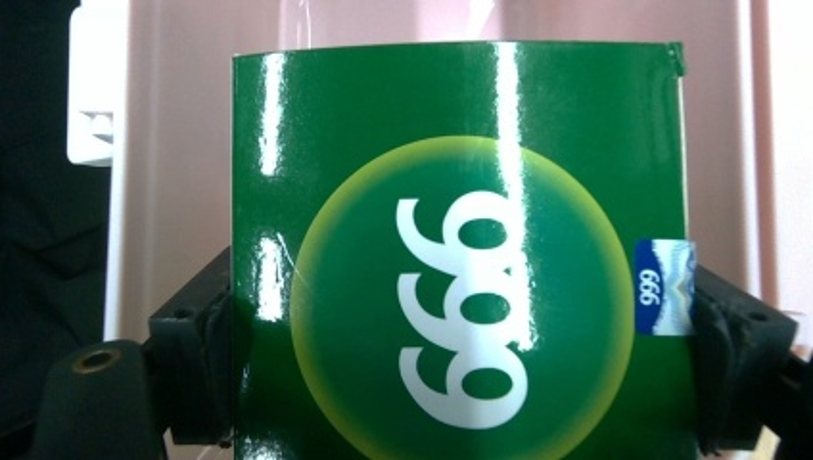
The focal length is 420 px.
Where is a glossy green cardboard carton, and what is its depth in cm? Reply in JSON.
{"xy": [461, 213], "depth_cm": 6.6}
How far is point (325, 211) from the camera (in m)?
0.067
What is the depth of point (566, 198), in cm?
6.7
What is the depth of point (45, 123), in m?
0.231
